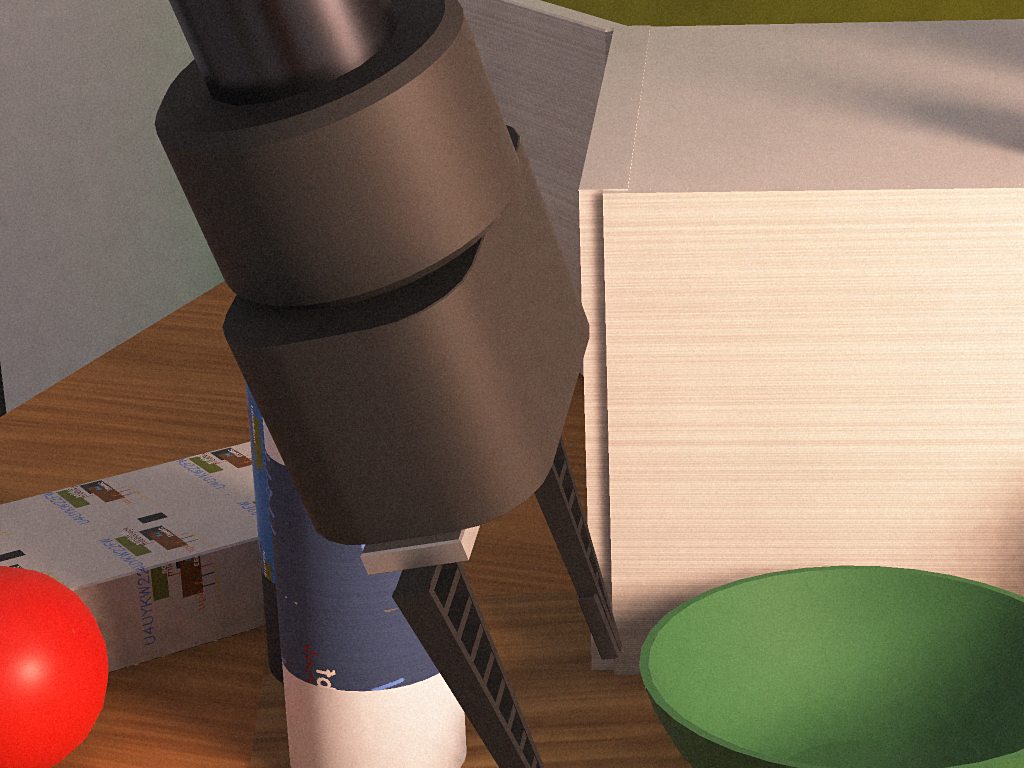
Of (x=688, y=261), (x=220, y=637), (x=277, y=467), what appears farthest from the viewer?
(x=220, y=637)

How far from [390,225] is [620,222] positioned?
30.3cm

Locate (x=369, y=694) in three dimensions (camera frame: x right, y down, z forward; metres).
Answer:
(-0.046, 0.100, 0.711)

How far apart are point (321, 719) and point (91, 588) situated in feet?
0.42

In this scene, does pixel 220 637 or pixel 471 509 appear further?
pixel 220 637

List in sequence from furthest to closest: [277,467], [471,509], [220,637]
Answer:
[220,637], [277,467], [471,509]

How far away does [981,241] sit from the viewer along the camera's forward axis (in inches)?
28.94

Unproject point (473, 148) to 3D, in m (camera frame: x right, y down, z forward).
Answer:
(-0.008, -0.048, 0.455)

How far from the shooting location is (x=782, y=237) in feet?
2.43

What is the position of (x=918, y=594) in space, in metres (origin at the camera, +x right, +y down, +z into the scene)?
(0.139, 0.072, 0.758)

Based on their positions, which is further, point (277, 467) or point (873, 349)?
point (873, 349)

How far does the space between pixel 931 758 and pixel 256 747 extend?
0.749 feet

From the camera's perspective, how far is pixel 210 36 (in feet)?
1.45

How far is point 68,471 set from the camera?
1.01m

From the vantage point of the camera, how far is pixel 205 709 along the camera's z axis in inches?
31.05

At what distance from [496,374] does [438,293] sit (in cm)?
2.4

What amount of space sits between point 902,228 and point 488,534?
262mm

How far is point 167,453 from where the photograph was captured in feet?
3.37

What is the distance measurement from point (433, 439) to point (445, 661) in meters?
0.06

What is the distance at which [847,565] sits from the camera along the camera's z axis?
77.9cm

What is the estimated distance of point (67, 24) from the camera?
10.502ft

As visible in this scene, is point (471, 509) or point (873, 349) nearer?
point (471, 509)

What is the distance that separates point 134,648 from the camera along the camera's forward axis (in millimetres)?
821
